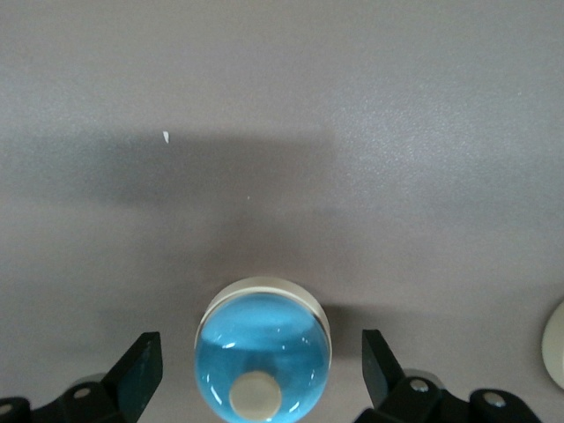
- Work out how far the spot at <60, 63> is from the domed translucent blue bell at <263, 356>.
[A] 15.2 centimeters
[B] 26.9 centimeters
- A
- what is distance of the spot at <246, 182> to the camera
[A] 15.4 centimeters
[B] 4.9 centimeters
[C] 8.7 centimeters
- A
- What's the camera depth reading for the domed translucent blue bell at <263, 356>?
[A] 25.5 centimeters
[B] 13.1 centimeters
[C] 6.7 centimeters
- B
- Can you tell how far the spot at <60, 63> is from the camera?
[A] 32.6 centimeters
[B] 14.9 centimeters
- B
- Can you tell me which is farther away, the spot at <382, 281> or the spot at <270, 352>?
[A] the spot at <382, 281>
[B] the spot at <270, 352>
- A
